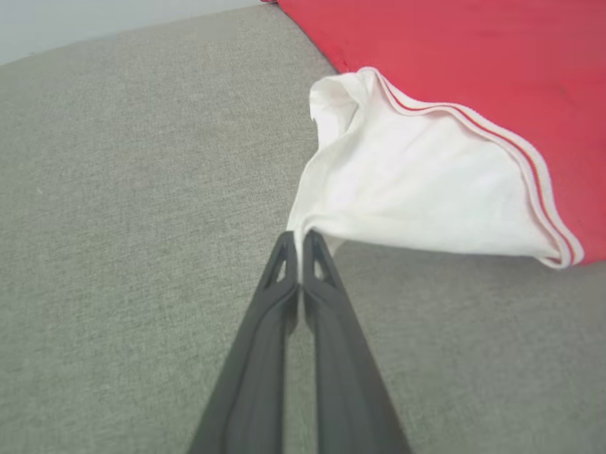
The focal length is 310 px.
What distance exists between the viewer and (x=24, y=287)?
0.17 metres

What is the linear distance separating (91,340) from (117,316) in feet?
0.05

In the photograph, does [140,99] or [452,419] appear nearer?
[452,419]

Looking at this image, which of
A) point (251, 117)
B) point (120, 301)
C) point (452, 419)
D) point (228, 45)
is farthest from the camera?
point (228, 45)

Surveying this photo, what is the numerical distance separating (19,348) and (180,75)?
0.728 feet

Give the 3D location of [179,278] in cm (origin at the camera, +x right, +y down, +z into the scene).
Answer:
(-6.5, 2.7, 16.6)

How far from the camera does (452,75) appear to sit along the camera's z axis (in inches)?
8.69

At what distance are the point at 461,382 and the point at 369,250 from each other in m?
0.07

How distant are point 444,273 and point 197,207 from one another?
0.472 feet

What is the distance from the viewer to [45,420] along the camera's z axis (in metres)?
0.14

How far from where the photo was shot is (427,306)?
0.501 ft

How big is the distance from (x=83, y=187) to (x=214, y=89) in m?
0.12

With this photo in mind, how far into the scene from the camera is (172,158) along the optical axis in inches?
8.19

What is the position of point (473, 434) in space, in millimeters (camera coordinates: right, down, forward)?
(74, 90, 130)

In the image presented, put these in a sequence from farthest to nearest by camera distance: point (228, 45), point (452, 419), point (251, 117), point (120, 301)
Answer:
point (228, 45), point (251, 117), point (120, 301), point (452, 419)

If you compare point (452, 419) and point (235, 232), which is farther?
point (235, 232)

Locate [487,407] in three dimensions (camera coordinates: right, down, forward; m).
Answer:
(0.082, 0.081, 0.134)

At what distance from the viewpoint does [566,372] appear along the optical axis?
137 mm

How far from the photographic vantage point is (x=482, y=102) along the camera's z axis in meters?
0.21

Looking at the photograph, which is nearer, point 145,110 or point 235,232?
point 235,232

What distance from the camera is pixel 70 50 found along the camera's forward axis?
1.083 ft

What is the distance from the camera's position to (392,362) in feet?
0.47

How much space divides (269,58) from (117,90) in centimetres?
13.2
